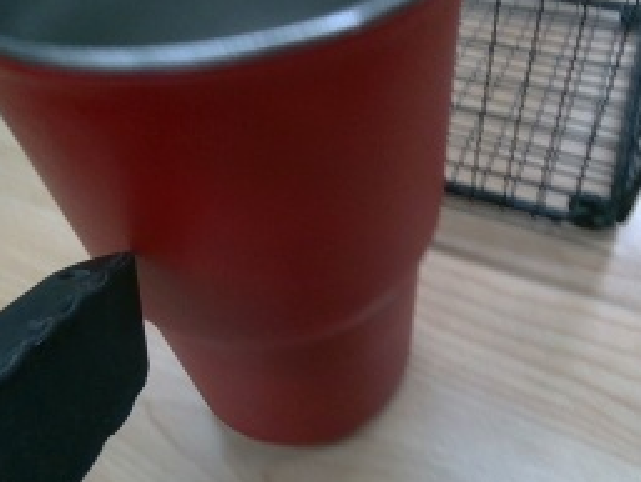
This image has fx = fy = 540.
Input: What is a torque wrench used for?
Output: It is used to tighten a bolt or nut to a specific torque.
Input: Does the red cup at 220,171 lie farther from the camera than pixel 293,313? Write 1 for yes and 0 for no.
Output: 0
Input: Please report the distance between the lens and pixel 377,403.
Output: roughly 164 mm
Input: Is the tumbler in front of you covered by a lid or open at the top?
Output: It is open at the top, with no lid on it.
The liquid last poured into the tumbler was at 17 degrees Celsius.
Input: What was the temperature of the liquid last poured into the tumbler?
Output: 17 degrees Celsius
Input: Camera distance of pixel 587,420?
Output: roughly 162 mm
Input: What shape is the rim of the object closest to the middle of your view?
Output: Round
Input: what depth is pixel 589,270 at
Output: roughly 199 mm
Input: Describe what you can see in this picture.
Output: A red tumbler with a silver rim stands on a light wood-grain surface, with a black wire mesh object behind it and a dark gripper finger at the lower left.
